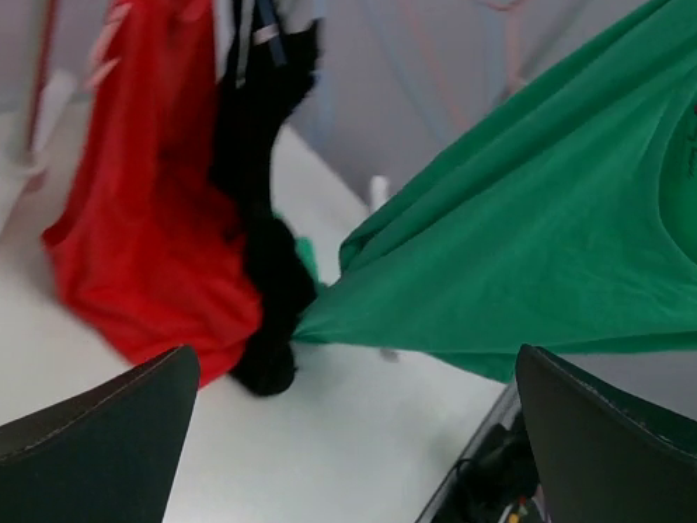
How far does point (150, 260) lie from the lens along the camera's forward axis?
58.9 centimetres

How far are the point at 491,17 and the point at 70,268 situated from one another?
0.646 metres

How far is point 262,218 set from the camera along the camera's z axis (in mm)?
616

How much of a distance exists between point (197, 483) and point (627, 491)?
51.6 centimetres

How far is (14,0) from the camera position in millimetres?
635

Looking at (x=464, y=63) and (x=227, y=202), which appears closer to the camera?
(x=227, y=202)

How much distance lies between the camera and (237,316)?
587mm

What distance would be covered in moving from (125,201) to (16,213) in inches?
6.29

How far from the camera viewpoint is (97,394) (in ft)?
0.348

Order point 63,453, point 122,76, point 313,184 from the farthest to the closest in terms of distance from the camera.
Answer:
point 313,184 → point 122,76 → point 63,453

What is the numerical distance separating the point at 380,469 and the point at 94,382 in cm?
33.1

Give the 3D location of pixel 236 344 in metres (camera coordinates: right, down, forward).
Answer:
(-0.122, 0.091, 0.601)

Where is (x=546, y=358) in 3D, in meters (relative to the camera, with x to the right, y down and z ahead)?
(0.047, 0.023, 0.128)

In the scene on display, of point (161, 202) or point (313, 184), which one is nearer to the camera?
point (161, 202)

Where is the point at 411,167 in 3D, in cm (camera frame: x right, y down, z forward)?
(11.0, -16.2, 96.3)

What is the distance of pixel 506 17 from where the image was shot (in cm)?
78.1

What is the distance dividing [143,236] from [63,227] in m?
0.078

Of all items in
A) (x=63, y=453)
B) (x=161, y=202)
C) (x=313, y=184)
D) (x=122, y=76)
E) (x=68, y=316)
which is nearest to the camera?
(x=63, y=453)

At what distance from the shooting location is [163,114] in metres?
0.583

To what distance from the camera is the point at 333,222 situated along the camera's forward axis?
895mm

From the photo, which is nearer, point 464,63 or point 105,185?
point 105,185

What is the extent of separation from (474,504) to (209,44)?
1.960 feet

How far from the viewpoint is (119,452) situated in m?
0.102
